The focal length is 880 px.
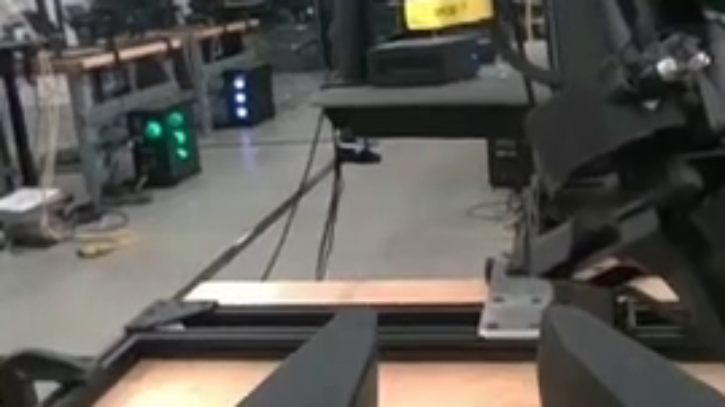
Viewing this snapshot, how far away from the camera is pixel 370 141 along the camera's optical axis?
1.200 m

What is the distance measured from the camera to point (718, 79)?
0.346 m

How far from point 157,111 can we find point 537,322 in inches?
172.88

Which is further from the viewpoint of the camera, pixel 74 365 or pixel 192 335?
pixel 192 335

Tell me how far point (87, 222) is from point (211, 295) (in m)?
3.611

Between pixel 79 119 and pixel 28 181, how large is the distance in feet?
1.368

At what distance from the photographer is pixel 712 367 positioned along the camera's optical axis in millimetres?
607

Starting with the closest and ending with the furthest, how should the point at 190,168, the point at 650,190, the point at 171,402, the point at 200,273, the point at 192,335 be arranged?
1. the point at 650,190
2. the point at 171,402
3. the point at 192,335
4. the point at 200,273
5. the point at 190,168

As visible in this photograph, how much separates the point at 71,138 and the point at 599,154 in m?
4.593

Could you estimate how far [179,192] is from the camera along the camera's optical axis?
189.17 inches

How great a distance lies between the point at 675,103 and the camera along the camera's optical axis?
335mm

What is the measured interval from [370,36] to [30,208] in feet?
10.559

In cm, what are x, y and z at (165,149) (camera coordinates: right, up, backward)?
(-107.5, 29.6, -480.9)

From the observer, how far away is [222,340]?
2.315ft

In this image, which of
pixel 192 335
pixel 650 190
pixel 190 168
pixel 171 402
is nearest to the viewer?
pixel 650 190

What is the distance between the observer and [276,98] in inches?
223.24

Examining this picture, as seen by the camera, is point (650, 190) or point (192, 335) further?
point (192, 335)

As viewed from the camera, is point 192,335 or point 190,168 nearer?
point 192,335

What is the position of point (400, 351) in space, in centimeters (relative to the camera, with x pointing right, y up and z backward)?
(2.9, -11.4, -67.3)

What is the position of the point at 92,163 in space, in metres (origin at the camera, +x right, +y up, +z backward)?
(-1.357, 0.204, -4.432)

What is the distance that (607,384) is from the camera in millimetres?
82

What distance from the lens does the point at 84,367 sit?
0.659 meters

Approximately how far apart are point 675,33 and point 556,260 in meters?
0.117
